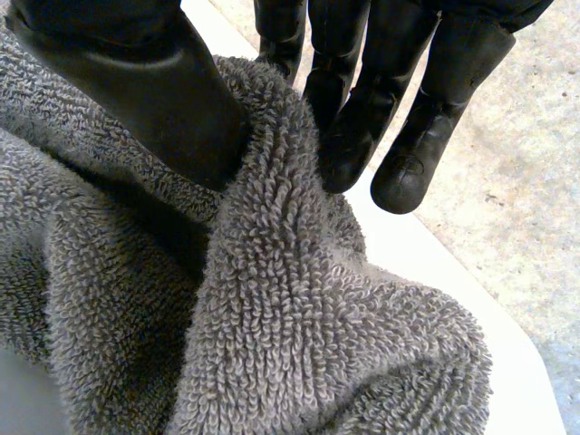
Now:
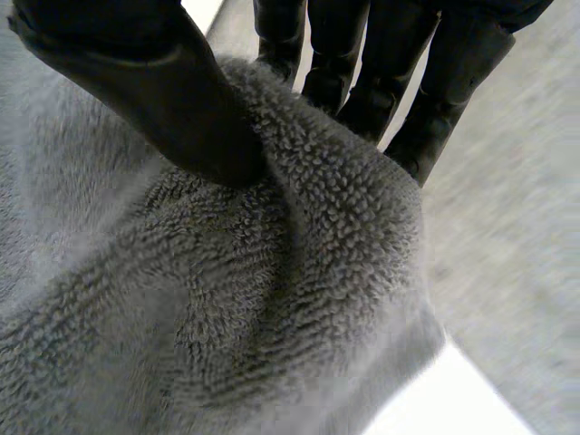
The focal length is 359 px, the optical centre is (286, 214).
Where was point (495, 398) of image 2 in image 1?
[431, 238]
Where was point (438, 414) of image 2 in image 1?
[382, 250]
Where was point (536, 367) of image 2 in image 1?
[469, 205]
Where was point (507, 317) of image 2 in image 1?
[447, 160]
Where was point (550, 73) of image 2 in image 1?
out of view
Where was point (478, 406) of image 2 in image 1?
[417, 244]
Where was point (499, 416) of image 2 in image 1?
[435, 251]
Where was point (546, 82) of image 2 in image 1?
out of view
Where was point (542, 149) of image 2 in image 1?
out of view
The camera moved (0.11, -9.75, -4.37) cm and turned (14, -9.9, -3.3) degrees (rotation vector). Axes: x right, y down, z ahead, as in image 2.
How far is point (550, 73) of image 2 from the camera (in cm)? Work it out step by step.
Same point in image 1: out of view, so can't triangulate
Estimated depth ≈ 51.0 cm
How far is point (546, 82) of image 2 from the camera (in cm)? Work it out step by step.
Same point in image 1: out of view, so can't triangulate
Estimated depth ≈ 51.4 cm
